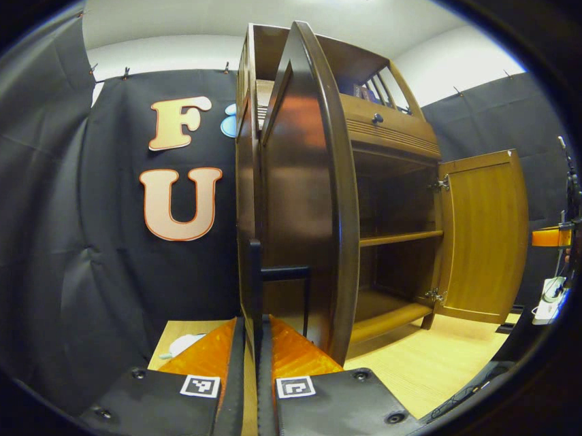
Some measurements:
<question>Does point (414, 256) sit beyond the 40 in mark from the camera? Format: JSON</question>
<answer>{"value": false}</answer>
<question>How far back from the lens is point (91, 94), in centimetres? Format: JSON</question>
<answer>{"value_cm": 56.6}</answer>
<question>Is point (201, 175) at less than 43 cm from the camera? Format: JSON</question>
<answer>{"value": false}</answer>
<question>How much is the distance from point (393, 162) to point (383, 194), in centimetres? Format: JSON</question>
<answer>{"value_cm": 29.8}</answer>
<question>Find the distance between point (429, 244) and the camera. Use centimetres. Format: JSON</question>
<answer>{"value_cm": 60.9}</answer>
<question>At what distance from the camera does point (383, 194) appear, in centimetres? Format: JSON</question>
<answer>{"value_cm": 83.6}</answer>
